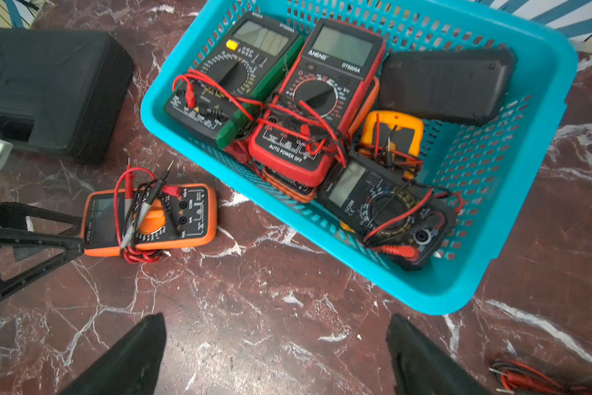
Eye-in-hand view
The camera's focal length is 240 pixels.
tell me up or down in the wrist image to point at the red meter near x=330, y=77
Up.

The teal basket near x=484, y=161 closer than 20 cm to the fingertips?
No.

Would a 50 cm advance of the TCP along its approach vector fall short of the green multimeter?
No.

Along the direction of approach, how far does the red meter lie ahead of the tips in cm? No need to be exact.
22 cm.

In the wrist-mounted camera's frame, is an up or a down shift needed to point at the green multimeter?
Up.

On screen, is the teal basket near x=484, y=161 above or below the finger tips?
Above.

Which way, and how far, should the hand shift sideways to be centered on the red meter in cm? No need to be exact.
Right by 6 cm.

